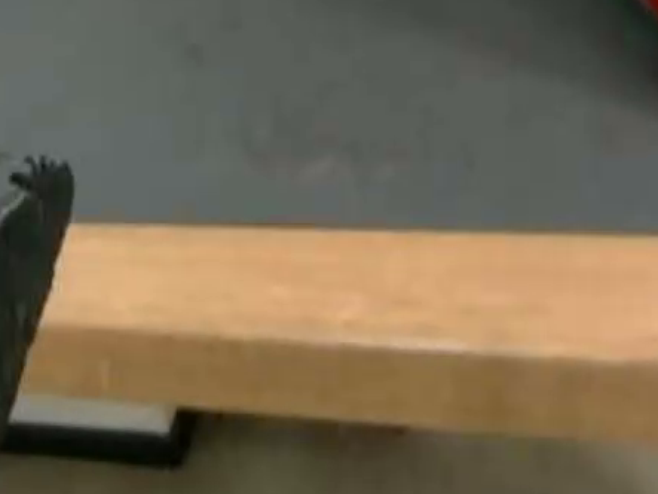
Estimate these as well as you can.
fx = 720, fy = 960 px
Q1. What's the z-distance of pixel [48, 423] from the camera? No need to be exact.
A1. Looks like 125 centimetres.

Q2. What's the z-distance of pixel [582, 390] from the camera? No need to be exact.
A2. Looks like 21 centimetres.

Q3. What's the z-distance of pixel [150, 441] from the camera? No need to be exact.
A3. Looks like 121 centimetres.

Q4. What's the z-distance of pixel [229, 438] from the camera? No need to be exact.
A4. Looks like 125 centimetres.

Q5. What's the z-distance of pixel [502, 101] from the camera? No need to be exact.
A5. Looks like 31 centimetres.

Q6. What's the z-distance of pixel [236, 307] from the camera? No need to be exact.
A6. Looks like 23 centimetres.

